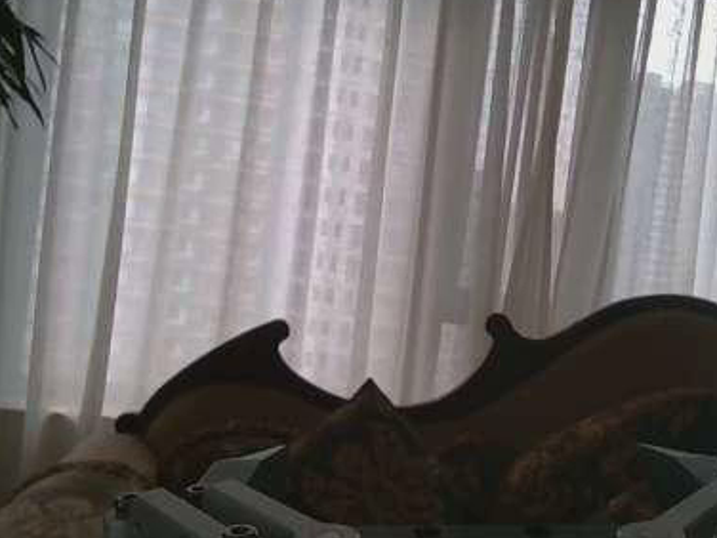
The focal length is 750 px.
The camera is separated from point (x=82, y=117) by 2.34m.
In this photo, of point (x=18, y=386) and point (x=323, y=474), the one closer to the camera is point (x=323, y=474).
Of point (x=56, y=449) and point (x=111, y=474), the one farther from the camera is point (x=56, y=449).
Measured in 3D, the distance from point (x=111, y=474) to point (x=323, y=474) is 0.40m.
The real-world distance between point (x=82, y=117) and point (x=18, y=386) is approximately 0.84m.
